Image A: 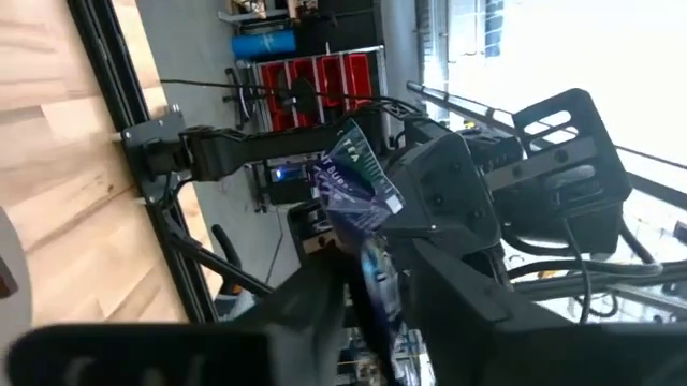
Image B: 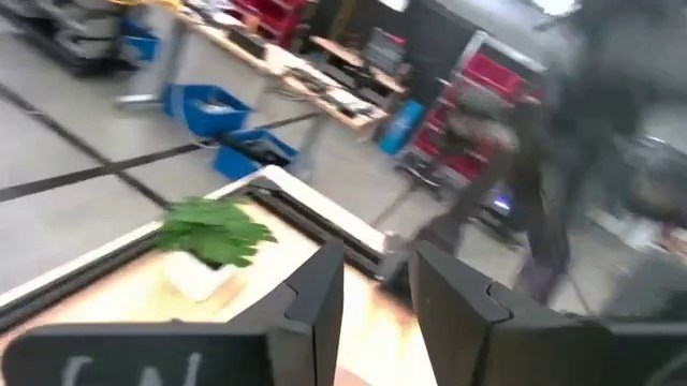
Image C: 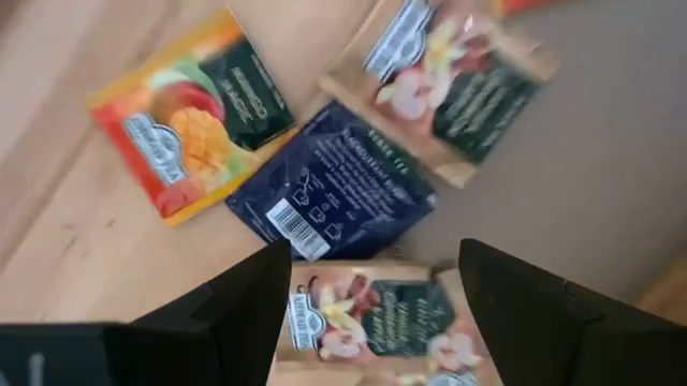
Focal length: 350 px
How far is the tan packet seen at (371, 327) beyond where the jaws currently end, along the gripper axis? 3.7 cm
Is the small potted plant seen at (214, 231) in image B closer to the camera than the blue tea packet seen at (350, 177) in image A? No
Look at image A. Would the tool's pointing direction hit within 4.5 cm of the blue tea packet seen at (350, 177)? Yes
